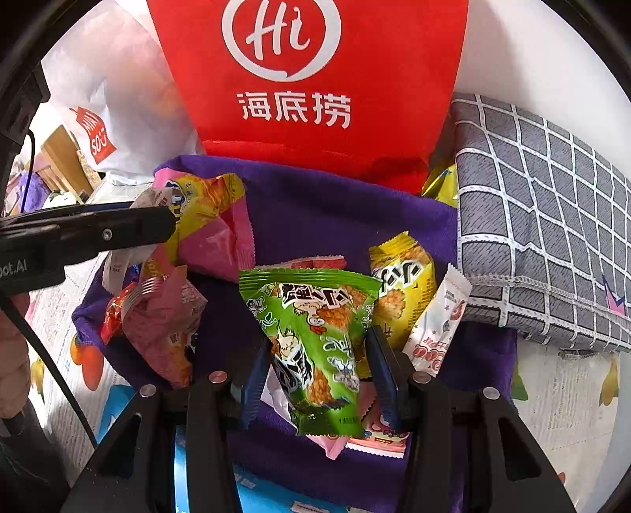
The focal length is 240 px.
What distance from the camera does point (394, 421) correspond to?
0.064 m

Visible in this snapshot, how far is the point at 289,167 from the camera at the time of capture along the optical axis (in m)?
0.191

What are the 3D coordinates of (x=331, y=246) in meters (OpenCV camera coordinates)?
(0.008, -0.018, 0.190)

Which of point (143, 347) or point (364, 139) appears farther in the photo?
point (364, 139)

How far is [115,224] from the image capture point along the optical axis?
0.243ft

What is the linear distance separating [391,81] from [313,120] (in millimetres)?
66

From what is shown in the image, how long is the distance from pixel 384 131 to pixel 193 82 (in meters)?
0.165

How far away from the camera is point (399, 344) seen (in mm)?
126

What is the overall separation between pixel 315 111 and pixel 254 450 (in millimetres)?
230

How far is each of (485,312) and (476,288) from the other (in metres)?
0.016

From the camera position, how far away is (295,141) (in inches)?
7.00

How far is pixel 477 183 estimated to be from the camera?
0.466 ft

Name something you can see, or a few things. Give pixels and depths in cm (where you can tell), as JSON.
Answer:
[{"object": "grey checked fabric box", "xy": [544, 221]}, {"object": "green snack packet", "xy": [315, 339], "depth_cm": 8.9}, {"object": "yellow packet", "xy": [402, 276], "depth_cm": 12.1}, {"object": "blue box", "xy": [252, 493]}]

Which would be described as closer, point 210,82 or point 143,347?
point 143,347

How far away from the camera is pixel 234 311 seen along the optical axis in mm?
169

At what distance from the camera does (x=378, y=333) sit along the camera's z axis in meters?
0.103

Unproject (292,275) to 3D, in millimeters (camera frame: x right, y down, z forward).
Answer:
(-13, 3, 114)

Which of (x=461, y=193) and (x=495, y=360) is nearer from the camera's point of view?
(x=495, y=360)
